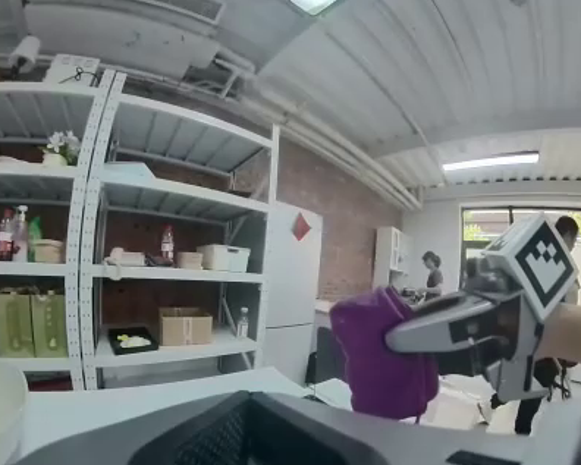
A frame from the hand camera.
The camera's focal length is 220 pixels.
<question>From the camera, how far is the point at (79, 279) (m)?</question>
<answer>0.65</answer>
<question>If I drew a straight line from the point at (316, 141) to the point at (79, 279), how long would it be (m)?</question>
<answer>2.49</answer>
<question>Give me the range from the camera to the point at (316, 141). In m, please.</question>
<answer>2.52</answer>
